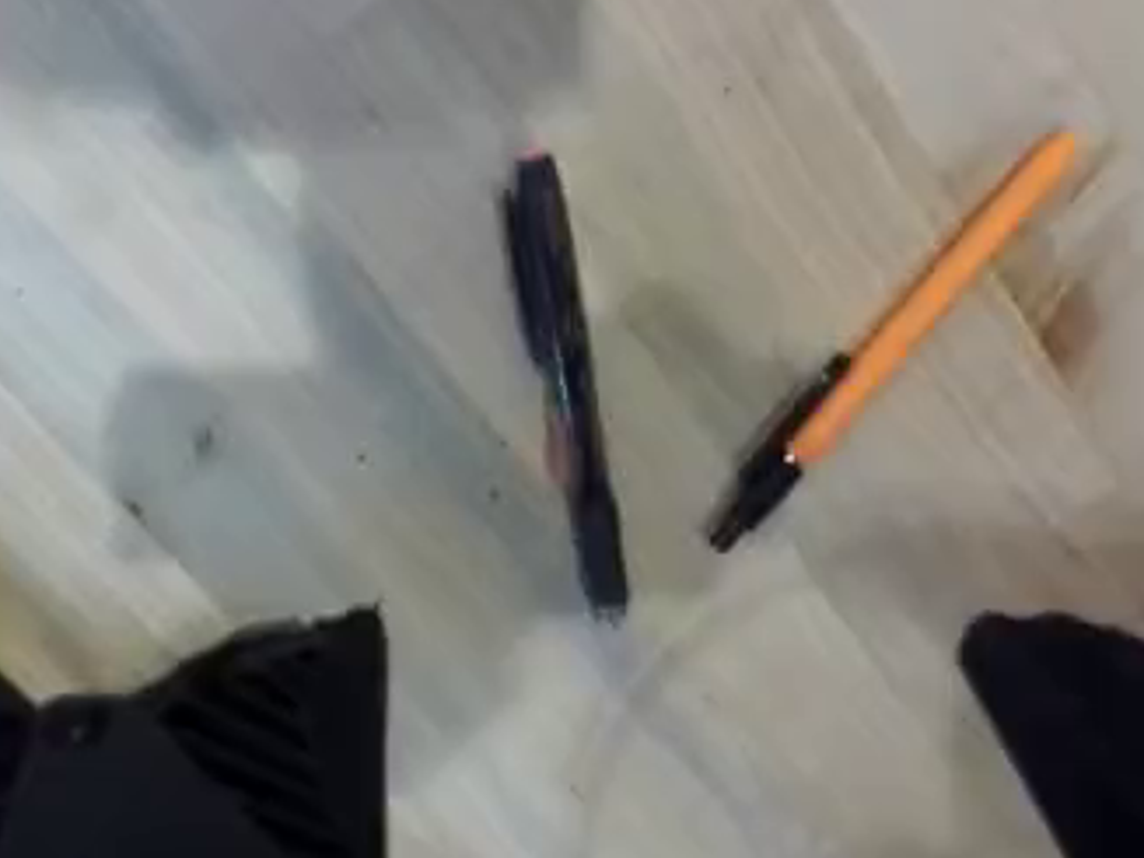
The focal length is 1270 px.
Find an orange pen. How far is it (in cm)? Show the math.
Location: (827, 404)
Endpoints: (711, 529), (1077, 143)
Apparent size = sqrt((1077 - 711)^2 + (529 - 143)^2) = 532 px
Actual size ≈ 14.2 cm
Distance from the camera = focal length * actual size / apparent size = 1270 * 14.2 / 532 = 33.9 cm
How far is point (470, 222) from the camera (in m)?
0.338
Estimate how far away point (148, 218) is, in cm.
32.8
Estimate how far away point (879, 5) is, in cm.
33.4
